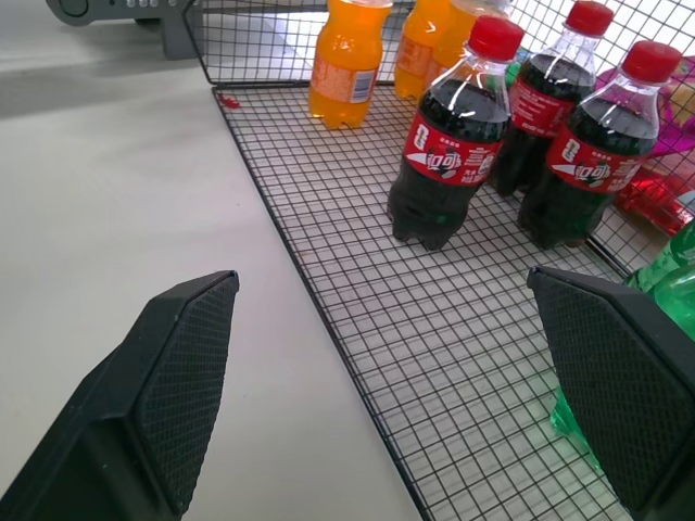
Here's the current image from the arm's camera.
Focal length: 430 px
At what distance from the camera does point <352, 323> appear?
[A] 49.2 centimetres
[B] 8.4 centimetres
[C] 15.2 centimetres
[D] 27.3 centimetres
[D] 27.3 centimetres
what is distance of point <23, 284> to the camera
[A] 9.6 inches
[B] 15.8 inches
[A] 9.6 inches
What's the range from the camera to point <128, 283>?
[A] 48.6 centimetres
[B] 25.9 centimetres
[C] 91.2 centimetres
[B] 25.9 centimetres
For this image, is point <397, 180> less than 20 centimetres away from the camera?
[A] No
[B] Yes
[A] No
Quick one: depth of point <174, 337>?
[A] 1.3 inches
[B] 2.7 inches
[B] 2.7 inches
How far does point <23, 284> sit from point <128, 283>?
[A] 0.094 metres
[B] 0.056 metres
[B] 0.056 metres
